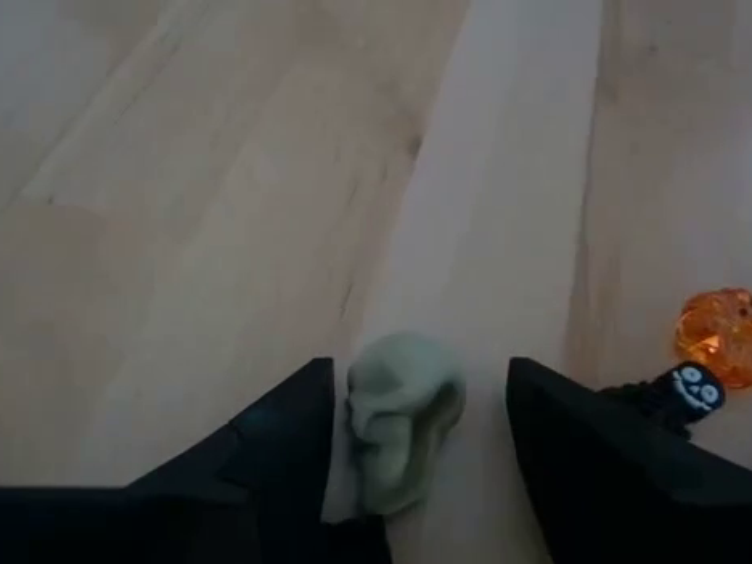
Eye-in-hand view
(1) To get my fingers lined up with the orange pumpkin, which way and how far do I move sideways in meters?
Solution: right: 0.067 m
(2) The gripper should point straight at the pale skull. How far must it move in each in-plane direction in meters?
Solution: left: 0.004 m, down: 0.000 m
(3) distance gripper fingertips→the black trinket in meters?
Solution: 0.051 m
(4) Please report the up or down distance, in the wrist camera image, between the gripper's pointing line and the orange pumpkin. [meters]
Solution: up: 0.010 m
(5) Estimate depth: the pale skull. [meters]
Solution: 0.097 m
